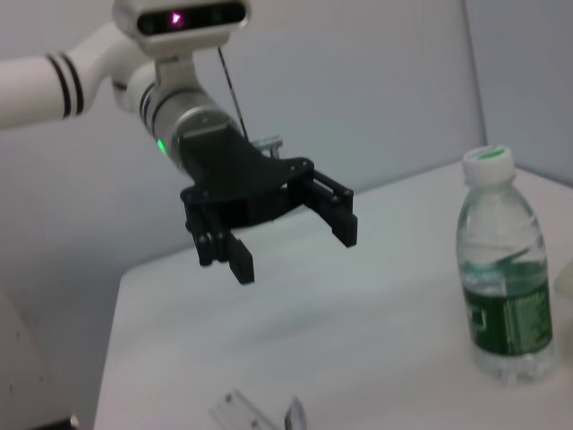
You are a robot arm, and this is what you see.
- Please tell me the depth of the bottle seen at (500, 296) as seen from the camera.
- 15.1 inches
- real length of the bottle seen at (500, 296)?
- 7.1 inches
